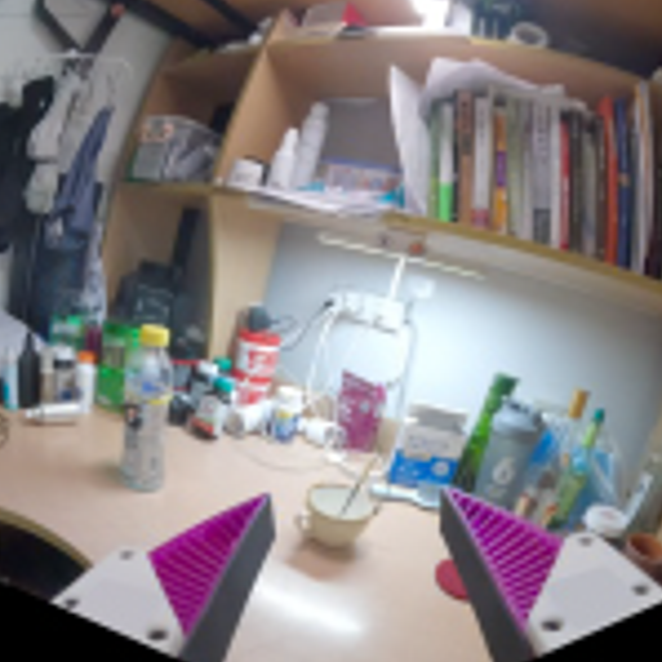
camera to the bookshelf at <570, 171> distance pls
=> About 19.7 inches
camera to the white bowl at <335, 526> distance pls
=> About 18.0 inches
camera to the surface at <366, 646> distance pls
=> About 12.2 inches
camera to the surface at <495, 384> distance pls
=> About 27.4 inches
camera to the surface at <437, 86> distance pls
=> About 22.3 inches
camera to the surface at <33, 259> distance pls
=> About 27.5 inches
From where this photo was taken, how far away is the surface at <291, 566>?
=> About 16.9 inches
